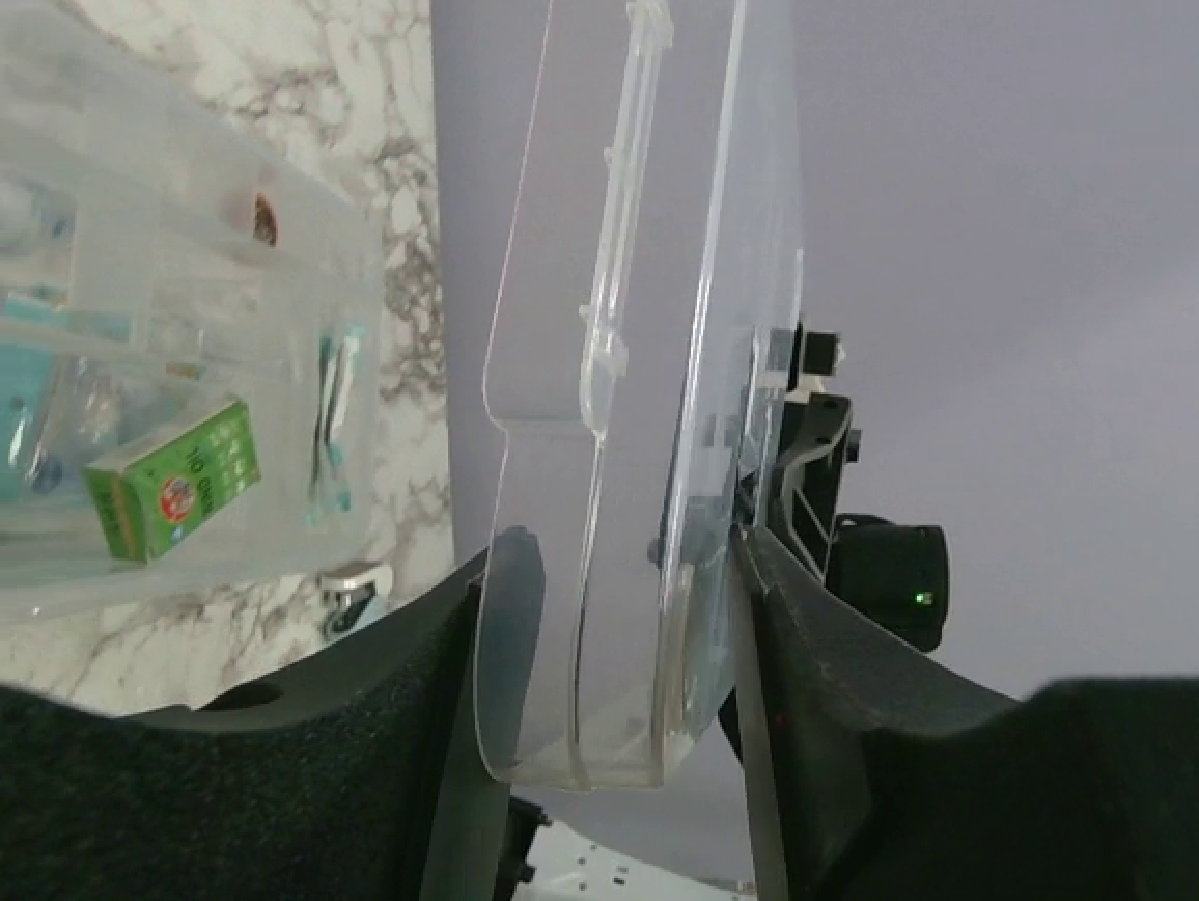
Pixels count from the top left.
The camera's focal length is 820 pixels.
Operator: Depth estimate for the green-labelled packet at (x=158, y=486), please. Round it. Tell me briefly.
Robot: Roughly 25 centimetres.
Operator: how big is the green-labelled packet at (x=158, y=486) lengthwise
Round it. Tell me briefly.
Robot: It's 5 centimetres long.
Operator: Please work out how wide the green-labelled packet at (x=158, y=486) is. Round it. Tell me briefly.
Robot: About 3 centimetres, judging by the image.
